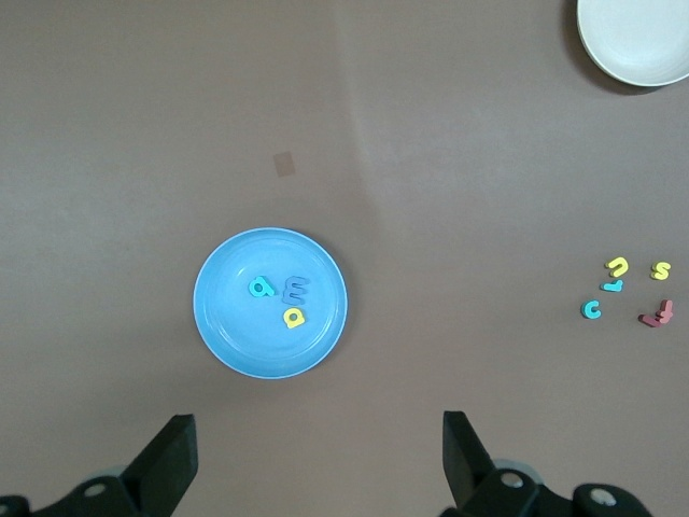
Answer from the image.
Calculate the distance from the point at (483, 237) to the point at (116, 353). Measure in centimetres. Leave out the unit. 52.3
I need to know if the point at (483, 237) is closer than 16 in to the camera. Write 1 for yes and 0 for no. 0
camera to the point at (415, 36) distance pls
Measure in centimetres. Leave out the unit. 53.9
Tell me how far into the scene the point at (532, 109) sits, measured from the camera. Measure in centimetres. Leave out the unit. 55.1
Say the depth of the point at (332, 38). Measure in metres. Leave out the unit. 0.536
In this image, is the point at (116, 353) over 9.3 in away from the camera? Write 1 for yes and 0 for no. 1
